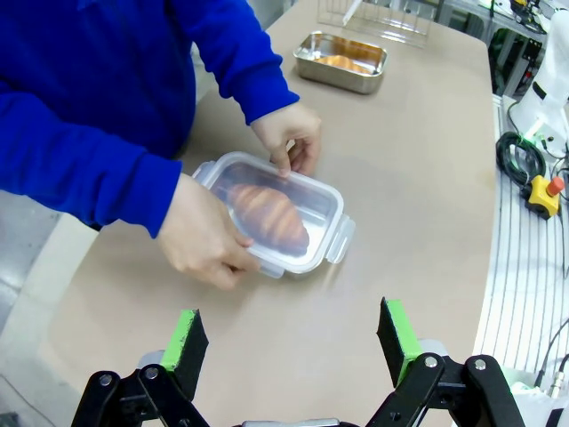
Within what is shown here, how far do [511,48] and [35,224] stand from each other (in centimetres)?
303.9

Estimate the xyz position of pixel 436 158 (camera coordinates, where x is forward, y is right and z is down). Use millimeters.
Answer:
(532, 273, -107)

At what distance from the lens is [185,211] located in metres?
0.32

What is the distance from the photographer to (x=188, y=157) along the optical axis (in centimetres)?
54.2

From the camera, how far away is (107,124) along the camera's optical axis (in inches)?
15.89

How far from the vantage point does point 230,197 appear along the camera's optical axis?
0.45m

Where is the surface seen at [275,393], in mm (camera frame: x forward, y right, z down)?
(360, -11, 217)

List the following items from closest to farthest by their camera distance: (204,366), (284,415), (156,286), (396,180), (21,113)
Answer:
1. (21,113)
2. (284,415)
3. (204,366)
4. (156,286)
5. (396,180)

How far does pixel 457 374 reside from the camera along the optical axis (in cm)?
8.9

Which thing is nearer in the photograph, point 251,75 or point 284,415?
point 284,415

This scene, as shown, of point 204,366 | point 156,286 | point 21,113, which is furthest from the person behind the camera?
point 156,286

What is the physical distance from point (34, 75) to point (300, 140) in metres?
0.37

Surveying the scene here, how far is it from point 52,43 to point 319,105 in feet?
1.56

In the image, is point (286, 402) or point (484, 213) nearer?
point (286, 402)

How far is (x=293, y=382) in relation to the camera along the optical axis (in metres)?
0.37

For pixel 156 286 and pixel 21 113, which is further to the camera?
pixel 156 286

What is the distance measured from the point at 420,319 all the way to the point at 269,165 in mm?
301

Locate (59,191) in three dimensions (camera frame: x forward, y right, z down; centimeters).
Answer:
(29.1, -24.5, -2.9)

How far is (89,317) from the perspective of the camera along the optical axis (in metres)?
0.41

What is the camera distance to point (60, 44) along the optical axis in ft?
0.91

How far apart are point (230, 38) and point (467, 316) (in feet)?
1.66

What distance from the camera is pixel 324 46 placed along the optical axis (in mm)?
662

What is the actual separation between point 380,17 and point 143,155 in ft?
2.71
